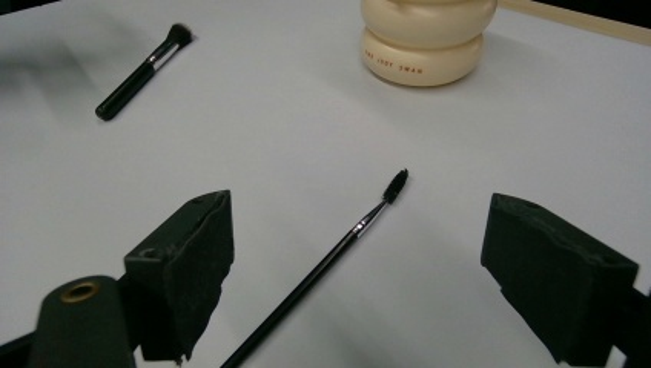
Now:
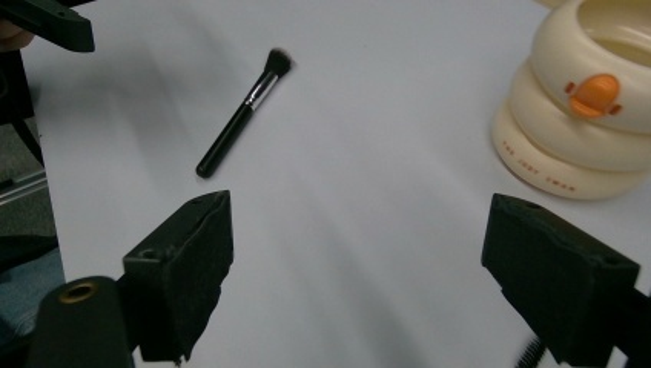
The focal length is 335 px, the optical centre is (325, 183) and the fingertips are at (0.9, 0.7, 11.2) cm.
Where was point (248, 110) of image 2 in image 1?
[149, 68]
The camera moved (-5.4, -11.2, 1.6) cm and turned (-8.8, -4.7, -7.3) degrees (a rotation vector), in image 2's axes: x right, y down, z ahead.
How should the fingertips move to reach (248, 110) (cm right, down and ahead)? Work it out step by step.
In image 1: (149, 68)
Lens distortion: small
Corrected for the turn = (149, 68) rotated by (8.8, 4.7, 7.3) degrees = (191, -8)
Parallax in y = -8 - 110 = -118 px
Pixels from centre = -8 - 183 = -191 px
Depth = (focal length * move down - pixels from centre * move ahead) / parallax = (335 * (-11.2) - (-191) * 1.6) / (-118) = (-3752 - (-305.6)) / (-118) = -3446.4 / (-118) = 29.2 cm
Right of the camera = (x - centre x) * depth / focal length = (248 - 325) * 29.2 / 335 = -6.7 cm
Down from the camera = (y - centre y) * depth / focal length = (110 - 183) * 29.2 / 335 = -6.4 cm
From the fingertips = (right, down, depth) - fingertips = (-6.7, -6.4, 29.2) - (0.9, 0.7, 11.2) = (-7.6, -7.1, 18.0) cm
Between the fingers? no
